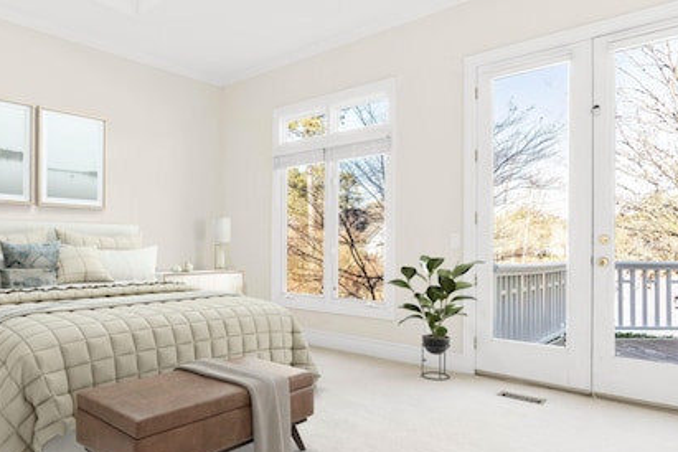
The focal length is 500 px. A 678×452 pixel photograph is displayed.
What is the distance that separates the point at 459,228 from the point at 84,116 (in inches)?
142

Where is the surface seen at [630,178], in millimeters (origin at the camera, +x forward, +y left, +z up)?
(3569, -1886, 300)

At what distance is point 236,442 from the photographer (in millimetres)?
1986

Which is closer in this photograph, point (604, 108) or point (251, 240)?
point (604, 108)

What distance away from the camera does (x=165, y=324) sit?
260 cm

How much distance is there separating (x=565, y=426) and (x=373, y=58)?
132 inches

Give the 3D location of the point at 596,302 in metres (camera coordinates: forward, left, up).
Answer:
(3.60, -1.71, -0.53)

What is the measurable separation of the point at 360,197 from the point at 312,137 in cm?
84

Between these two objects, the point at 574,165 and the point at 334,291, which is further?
the point at 334,291

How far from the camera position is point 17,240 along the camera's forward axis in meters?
3.64

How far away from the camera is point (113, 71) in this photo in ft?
15.9

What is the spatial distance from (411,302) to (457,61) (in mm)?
2039

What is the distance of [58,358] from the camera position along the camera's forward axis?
2.11 m

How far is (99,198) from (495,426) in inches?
155

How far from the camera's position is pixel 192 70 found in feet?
18.2

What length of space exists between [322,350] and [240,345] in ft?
6.44

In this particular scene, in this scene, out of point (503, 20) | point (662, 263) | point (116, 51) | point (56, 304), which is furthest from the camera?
point (116, 51)

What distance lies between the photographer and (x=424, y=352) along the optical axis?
4172 mm

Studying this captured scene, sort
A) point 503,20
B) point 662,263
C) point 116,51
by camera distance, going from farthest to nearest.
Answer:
point 116,51 → point 503,20 → point 662,263

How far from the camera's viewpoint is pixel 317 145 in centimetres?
510

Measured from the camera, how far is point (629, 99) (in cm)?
359

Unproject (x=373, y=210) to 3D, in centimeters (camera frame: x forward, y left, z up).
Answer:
(479, -30, 14)
